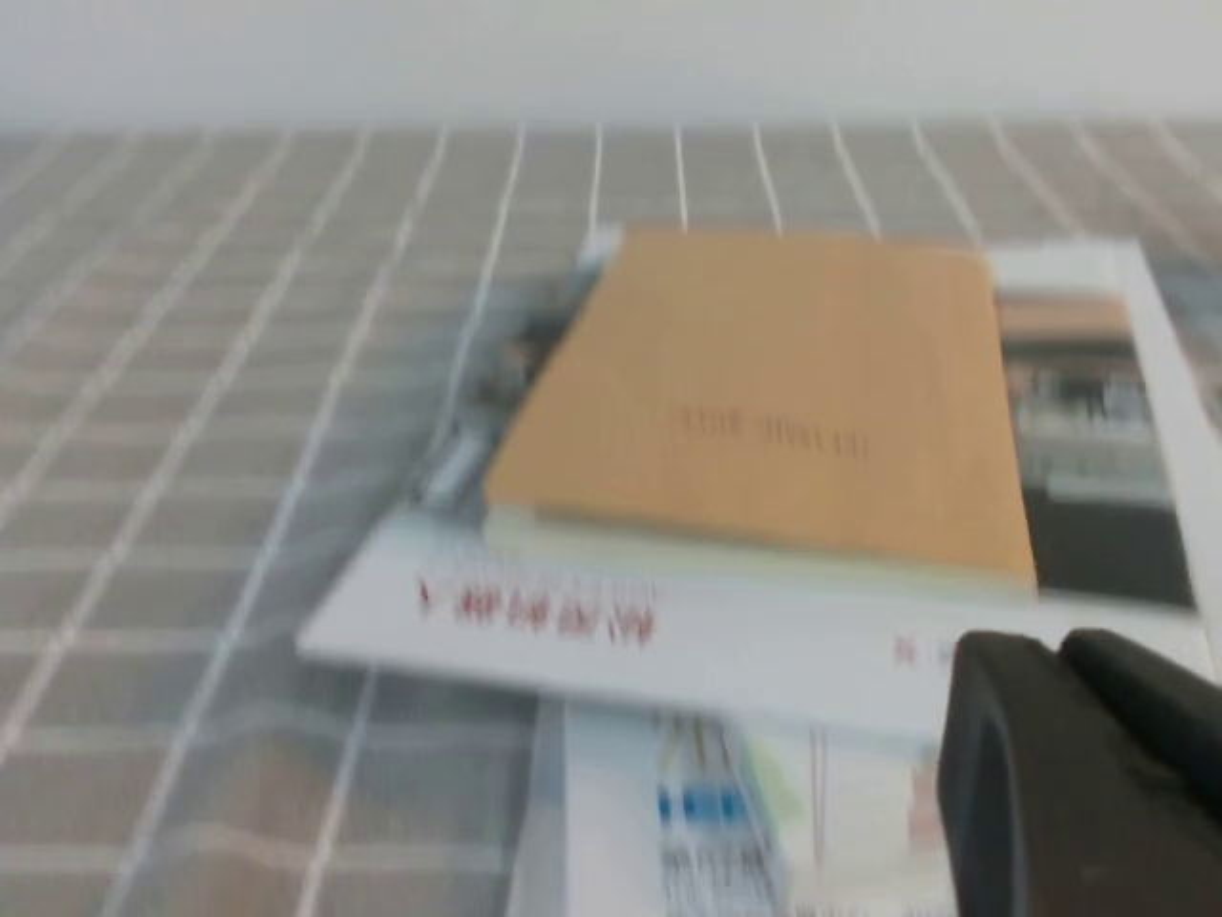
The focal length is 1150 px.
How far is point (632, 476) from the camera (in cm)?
31.3
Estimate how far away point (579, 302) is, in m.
0.443
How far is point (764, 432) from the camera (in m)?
0.331
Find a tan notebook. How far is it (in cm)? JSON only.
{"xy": [753, 386], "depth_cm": 35.2}
